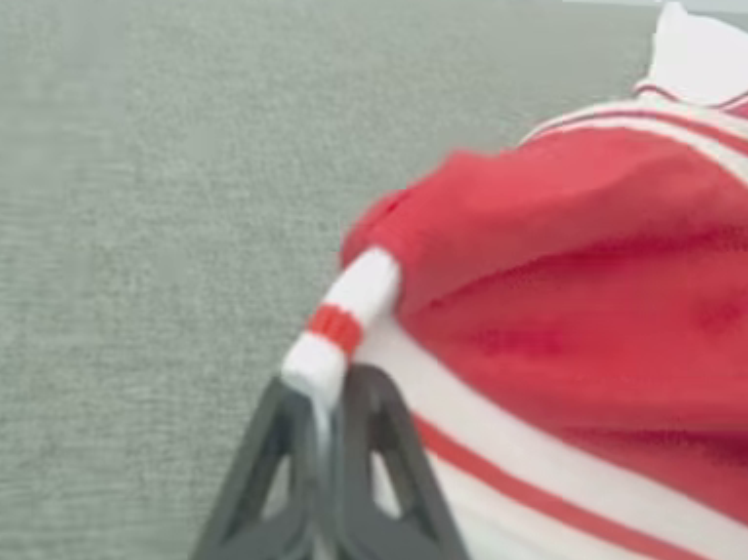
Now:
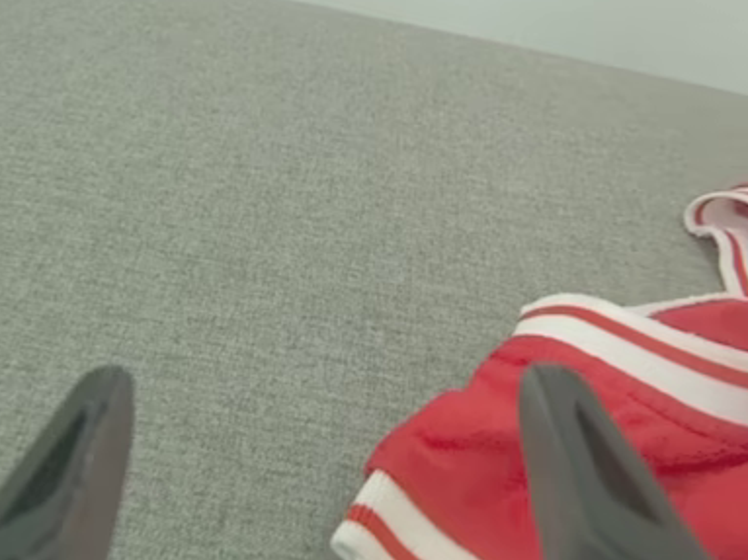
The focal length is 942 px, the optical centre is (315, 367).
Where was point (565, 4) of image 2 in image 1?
out of view
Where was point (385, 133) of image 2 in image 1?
[3, 124]
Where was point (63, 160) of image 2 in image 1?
out of view
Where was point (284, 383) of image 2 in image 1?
out of view
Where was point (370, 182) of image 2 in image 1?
out of view
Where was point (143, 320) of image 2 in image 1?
out of view
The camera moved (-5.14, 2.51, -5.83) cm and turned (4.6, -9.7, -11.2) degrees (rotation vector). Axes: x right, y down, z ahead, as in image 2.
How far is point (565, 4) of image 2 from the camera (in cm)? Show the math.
Same point in image 1: out of view, so can't triangulate
Estimated depth ~ 59.8 cm
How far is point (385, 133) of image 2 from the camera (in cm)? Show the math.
Same point in image 1: (3, 124)
Lens distortion: small
Corrected for the turn = (3, 124) rotated by (-4.6, 9.7, 11.2) degrees = (218, 172)
Disparity in x = 218 - 385 = -167 px
Pixels from centre = 218 - 315 = -97 px
Depth = (focal length * move right - pixels from centre * move ahead) / disparity = (942 * (-5.14) - (-97) * (-5.83)) / (-167) = (-4841.88 - 565.51) / (-167) = -5407.39 / (-167) = 32.4 cm
